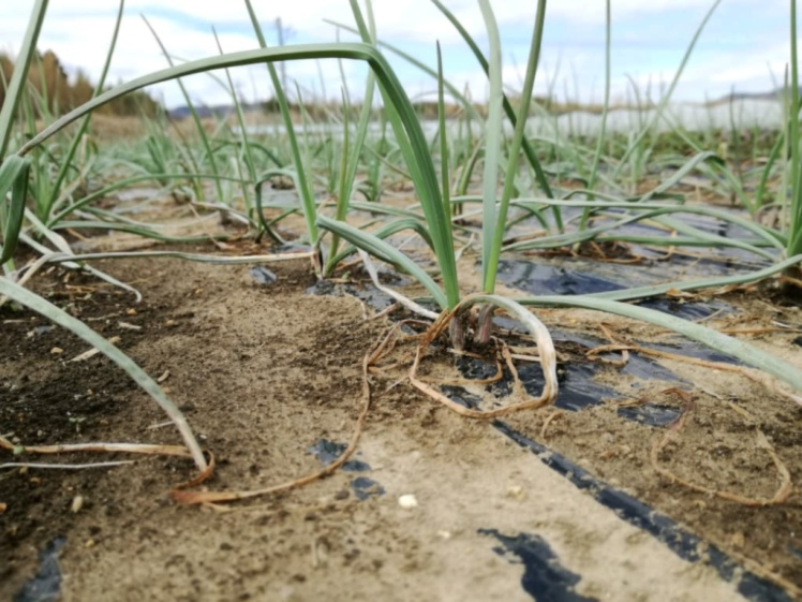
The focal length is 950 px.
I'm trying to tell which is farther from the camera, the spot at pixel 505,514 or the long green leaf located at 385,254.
long green leaf located at 385,254
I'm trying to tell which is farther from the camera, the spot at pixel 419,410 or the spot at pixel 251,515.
spot at pixel 419,410
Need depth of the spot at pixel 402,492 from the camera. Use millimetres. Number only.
493
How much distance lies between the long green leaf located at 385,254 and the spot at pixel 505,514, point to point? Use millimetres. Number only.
223
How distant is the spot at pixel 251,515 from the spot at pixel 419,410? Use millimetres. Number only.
131
